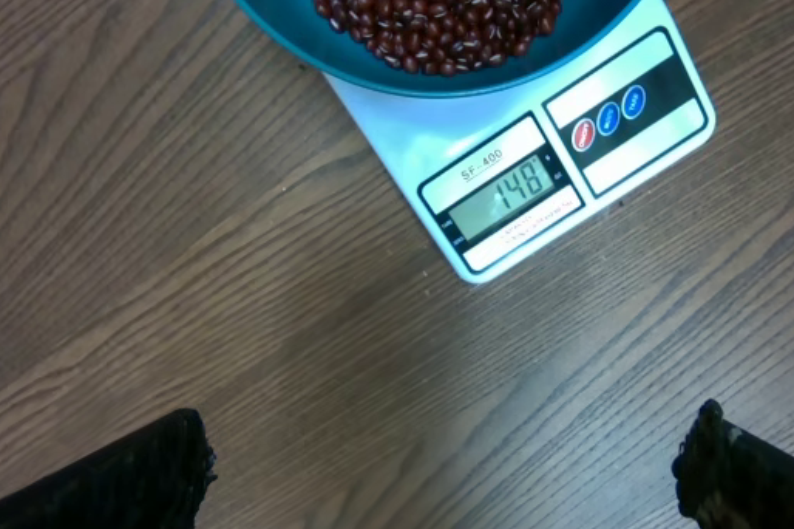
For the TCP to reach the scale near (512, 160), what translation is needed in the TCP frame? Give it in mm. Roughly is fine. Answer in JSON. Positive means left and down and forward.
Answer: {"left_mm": -29, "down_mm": -8, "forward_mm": 175}
